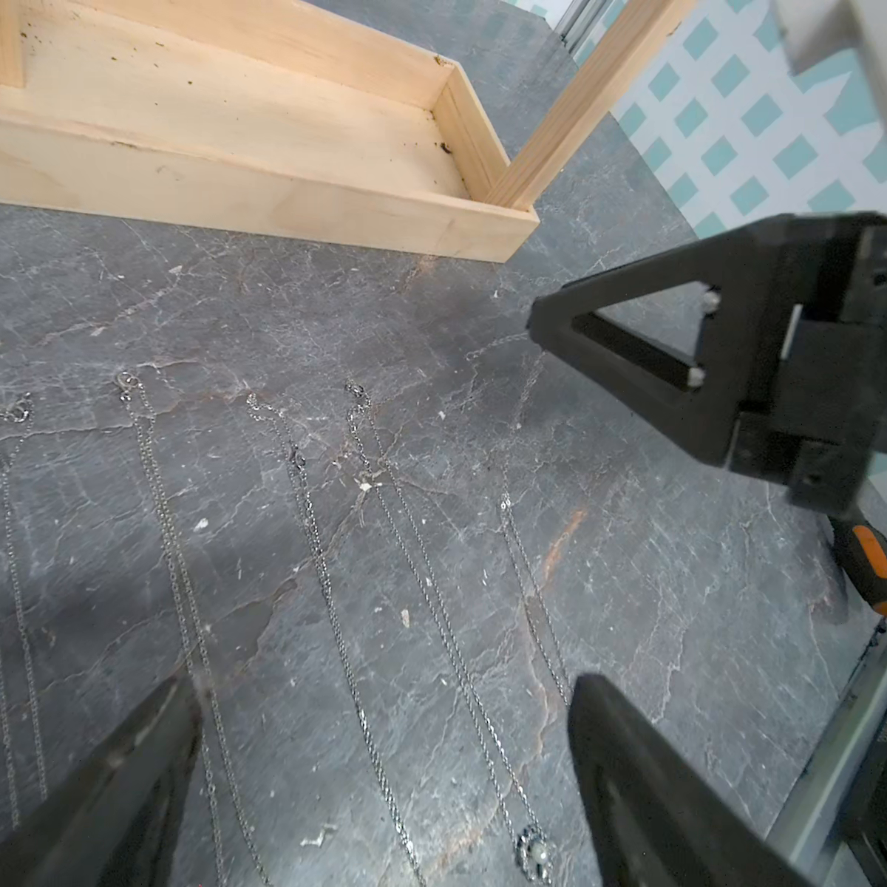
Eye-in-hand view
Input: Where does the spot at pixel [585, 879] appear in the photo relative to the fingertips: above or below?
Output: below
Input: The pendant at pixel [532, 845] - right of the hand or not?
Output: yes
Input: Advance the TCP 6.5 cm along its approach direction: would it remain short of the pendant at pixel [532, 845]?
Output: no
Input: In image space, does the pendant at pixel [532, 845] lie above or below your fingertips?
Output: below
